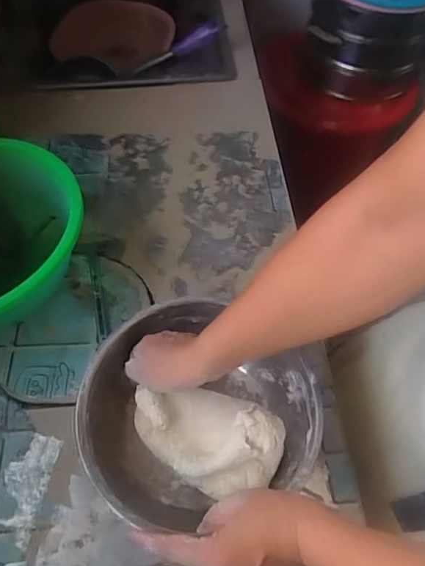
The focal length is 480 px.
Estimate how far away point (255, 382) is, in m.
0.467
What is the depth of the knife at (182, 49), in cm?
92.7
